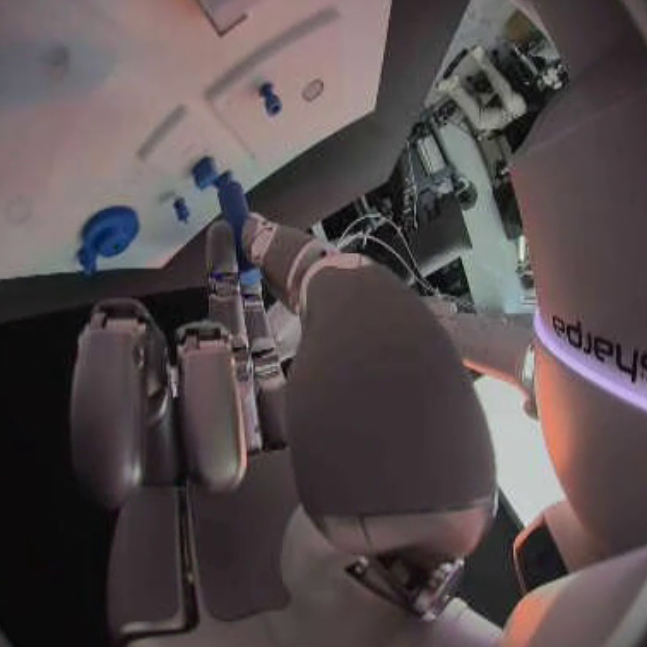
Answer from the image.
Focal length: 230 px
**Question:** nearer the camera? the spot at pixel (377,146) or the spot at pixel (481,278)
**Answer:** The spot at pixel (377,146).

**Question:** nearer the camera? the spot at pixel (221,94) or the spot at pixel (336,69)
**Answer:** The spot at pixel (221,94).

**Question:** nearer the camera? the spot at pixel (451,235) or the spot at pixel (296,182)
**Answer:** The spot at pixel (296,182).

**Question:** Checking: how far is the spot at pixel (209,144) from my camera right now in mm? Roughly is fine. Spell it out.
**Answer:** One hundred sixty-six millimetres.

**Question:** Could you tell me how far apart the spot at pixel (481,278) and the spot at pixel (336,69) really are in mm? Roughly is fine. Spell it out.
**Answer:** Three thousand five hundred fifteen millimetres.

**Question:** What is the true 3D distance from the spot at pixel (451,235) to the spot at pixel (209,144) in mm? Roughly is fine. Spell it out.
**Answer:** One thousand six hundred two millimetres.

